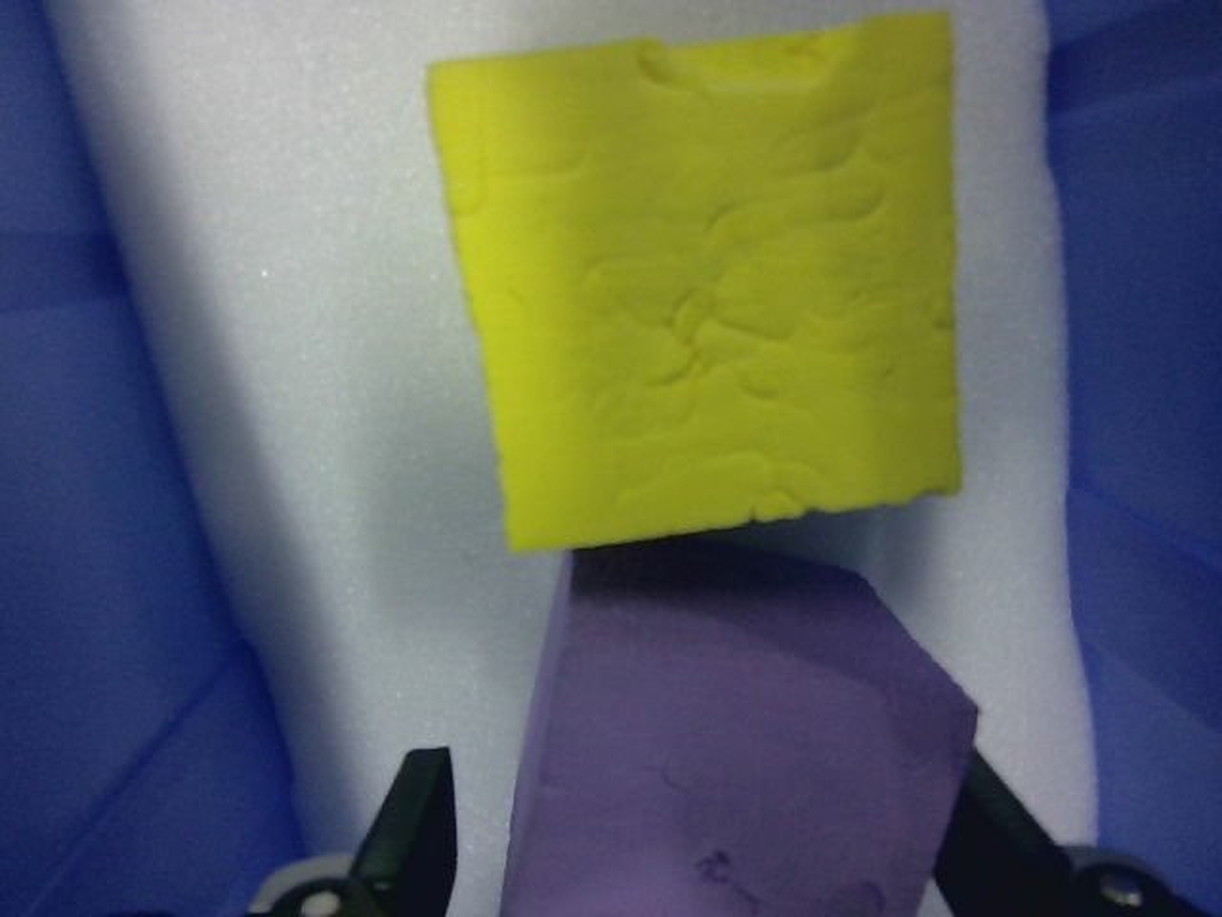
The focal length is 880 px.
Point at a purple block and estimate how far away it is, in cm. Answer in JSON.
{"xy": [736, 744], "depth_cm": 12.0}
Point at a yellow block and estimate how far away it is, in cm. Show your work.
Location: (707, 342)
Endpoints: (470, 308), (956, 256)
Span in pixels = sqrt((956 - 470)^2 + (308 - 256)^2) = 489 px
Physical span: about 5.9 cm
Distance from the camera = focal length * physical span / span in pixels = 880 * 5.9 / 489 = 10.6 cm
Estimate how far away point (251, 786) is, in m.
0.170
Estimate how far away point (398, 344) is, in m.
0.167
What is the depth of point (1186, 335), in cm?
13.6
